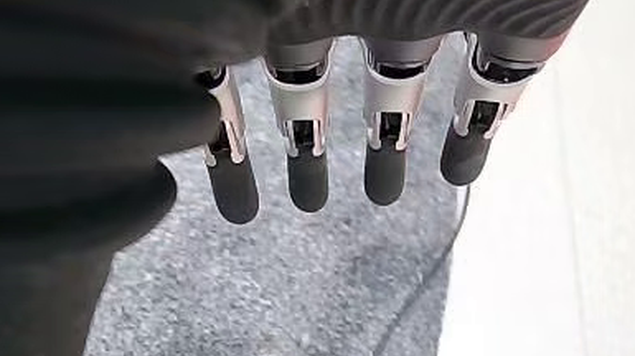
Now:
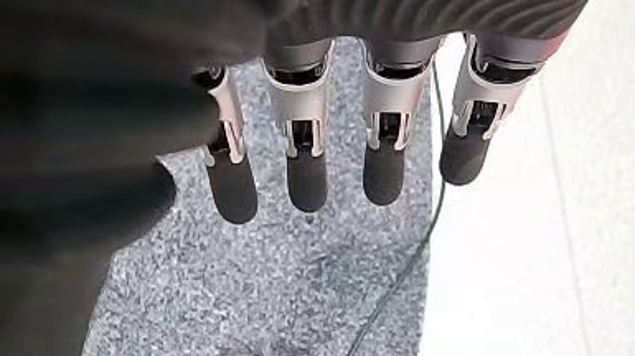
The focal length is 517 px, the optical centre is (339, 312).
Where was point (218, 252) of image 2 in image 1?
[265, 247]
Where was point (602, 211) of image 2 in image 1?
[605, 225]
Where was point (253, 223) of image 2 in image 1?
[296, 222]
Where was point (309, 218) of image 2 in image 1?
[346, 219]
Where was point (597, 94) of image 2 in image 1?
[607, 116]
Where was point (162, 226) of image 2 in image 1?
[217, 221]
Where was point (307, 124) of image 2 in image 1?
on the gripper
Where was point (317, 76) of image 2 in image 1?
on the gripper
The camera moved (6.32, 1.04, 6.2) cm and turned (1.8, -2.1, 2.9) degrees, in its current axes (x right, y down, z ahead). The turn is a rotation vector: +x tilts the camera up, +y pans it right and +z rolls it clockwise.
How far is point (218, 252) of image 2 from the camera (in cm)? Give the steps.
In image 1: (265, 247)
Lens distortion: small
Without the rotation = (265, 247) rotated by (-1.8, 2.1, -2.9) degrees = (282, 267)
Shift in x = 282 - 218 = 64 px
Pixels from centre = 282 - 339 = -57 px
Depth = (focal length × move right - pixels from centre × move ahead) / shift = (517 × 6.32 - (-57) × 6.2) / 64 = (3267.44 - (-353.4)) / 64 = 3620.84 / 64 = 56.6 cm
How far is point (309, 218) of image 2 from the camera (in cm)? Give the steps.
In image 1: (346, 219)
Lens distortion: small
Without the rotation = (346, 219) rotated by (-1.8, 2.1, -2.9) degrees = (361, 235)
Shift in x = 361 - 309 = 52 px
Pixels from centre = 361 - 339 = 22 px
Depth = (focal length × move right - pixels from centre × move ahead) / shift = (517 × 6.32 - 22 × 6.2) / 52 = (3267.44 - 136.4) / 52 = 3131.04 / 52 = 60.2 cm
